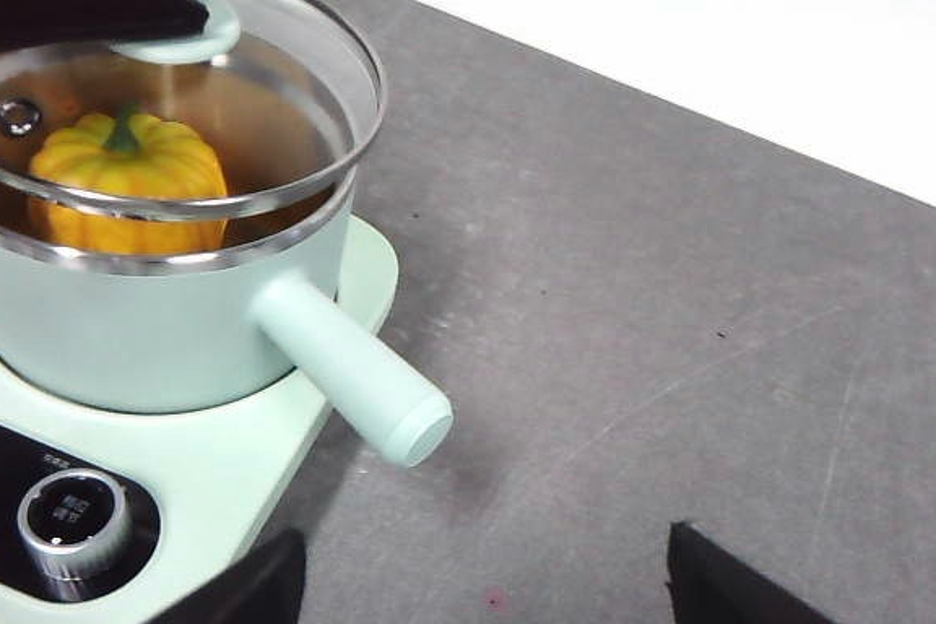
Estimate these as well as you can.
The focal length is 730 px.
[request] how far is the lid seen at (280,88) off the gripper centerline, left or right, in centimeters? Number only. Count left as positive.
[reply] +9.1
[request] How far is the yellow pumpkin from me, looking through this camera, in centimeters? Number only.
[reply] 31.4
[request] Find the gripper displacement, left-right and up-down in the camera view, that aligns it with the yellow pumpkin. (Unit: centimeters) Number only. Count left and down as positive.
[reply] [+14.5, -4.5]
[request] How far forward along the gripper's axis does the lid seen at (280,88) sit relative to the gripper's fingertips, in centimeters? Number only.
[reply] 24.5
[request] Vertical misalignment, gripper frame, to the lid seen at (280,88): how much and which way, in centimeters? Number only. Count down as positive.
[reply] -7.2
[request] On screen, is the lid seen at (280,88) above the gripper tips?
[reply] yes
